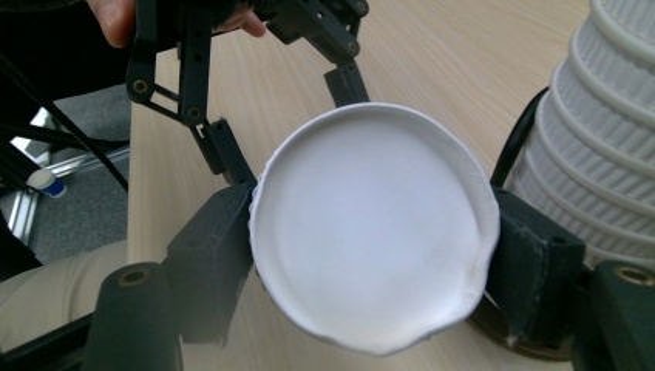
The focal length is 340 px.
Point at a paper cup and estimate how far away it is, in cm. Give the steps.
Location: (374, 212)
Endpoints: (263, 281), (482, 171)
Apparent span = sqrt((482 - 263)^2 + (281 - 171)^2) = 245 px
Actual span: about 5.6 cm
Distance from the camera = focal length * actual span / apparent span = 340 * 5.6 / 245 = 7.8 cm
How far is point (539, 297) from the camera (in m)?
0.07
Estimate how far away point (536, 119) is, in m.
0.14
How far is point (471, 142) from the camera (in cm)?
30.6
